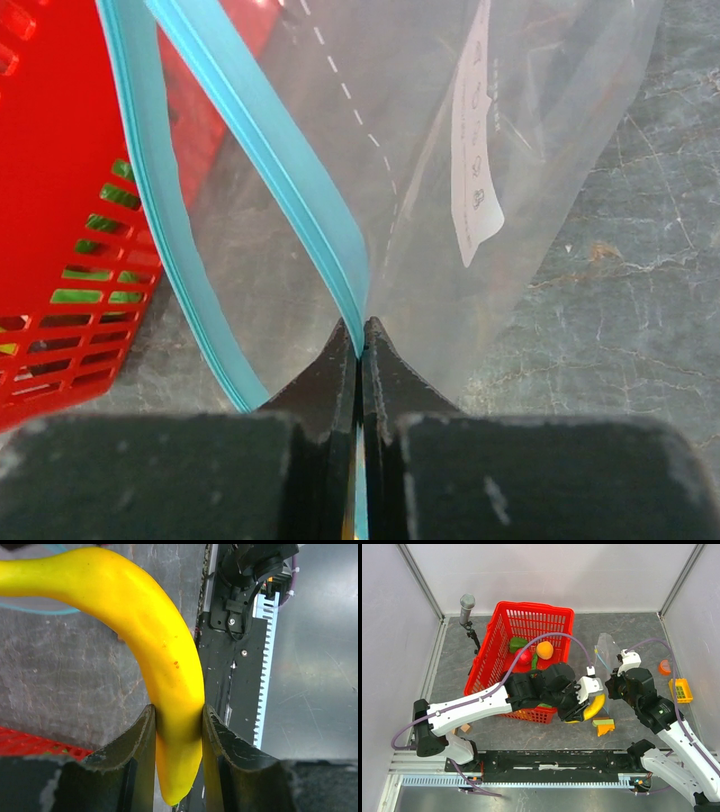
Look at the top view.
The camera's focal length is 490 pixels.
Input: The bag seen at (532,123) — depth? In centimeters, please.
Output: 34.0 centimeters
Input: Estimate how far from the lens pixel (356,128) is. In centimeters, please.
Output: 36.2 centimeters
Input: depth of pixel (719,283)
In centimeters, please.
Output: 30.7 centimeters
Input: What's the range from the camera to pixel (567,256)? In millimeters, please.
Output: 324 millimeters
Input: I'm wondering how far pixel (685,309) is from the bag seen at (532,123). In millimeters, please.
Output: 159 millimeters
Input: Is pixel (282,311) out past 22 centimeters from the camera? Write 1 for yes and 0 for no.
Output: 1
